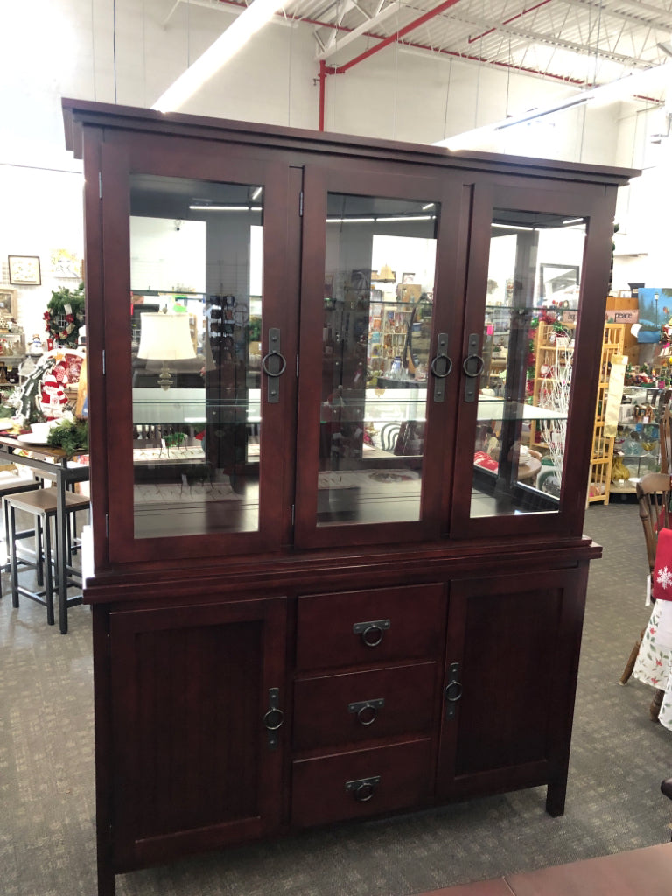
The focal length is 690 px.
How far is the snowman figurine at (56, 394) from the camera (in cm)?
381.2
